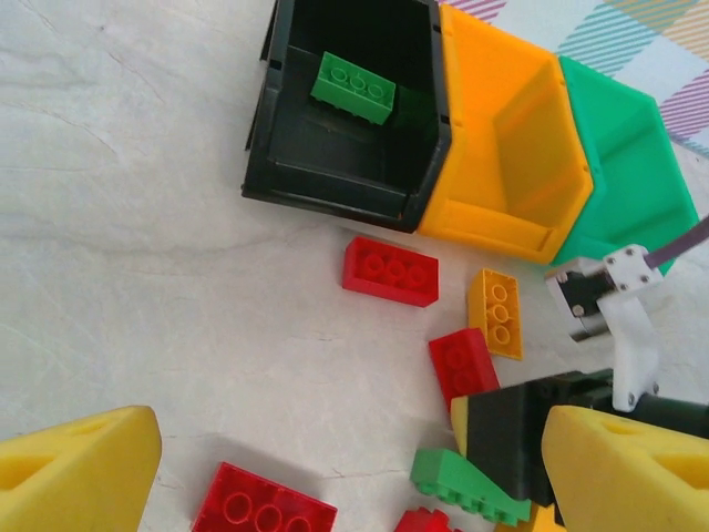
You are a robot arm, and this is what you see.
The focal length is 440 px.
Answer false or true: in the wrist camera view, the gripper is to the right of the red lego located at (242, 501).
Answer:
true
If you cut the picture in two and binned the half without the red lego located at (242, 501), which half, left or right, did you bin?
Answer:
right
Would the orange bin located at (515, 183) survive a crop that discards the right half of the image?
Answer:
no
